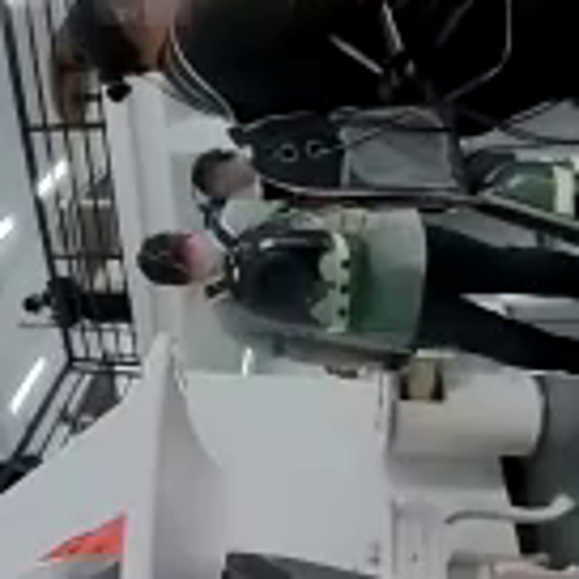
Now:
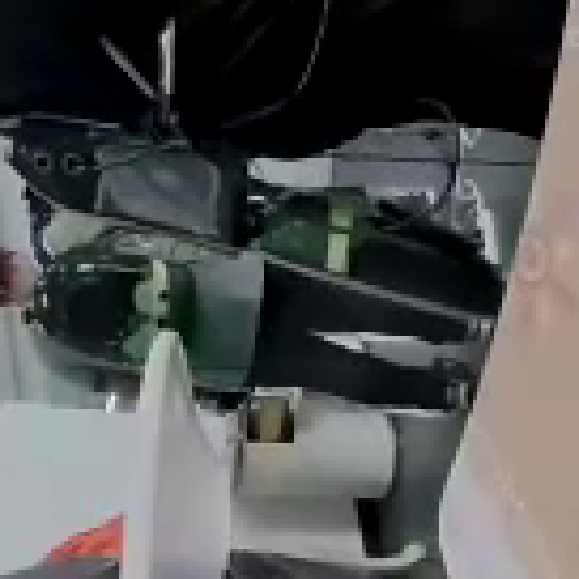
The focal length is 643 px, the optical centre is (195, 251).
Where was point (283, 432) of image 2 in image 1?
[434, 392]
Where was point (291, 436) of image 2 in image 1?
[442, 396]
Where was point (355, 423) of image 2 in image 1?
[502, 384]
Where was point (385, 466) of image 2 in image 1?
[532, 425]
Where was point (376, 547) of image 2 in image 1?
[523, 499]
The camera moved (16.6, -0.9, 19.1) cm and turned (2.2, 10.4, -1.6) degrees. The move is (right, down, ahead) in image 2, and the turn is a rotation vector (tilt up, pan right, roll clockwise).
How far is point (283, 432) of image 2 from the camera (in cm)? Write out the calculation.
In image 1: (434, 392)
Lens distortion: too large to triangulate
Depth by eye ≈ 275.2 cm
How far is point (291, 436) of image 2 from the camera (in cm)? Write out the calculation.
In image 1: (442, 396)
Lens distortion: too large to triangulate
Depth by eye ≈ 274.4 cm
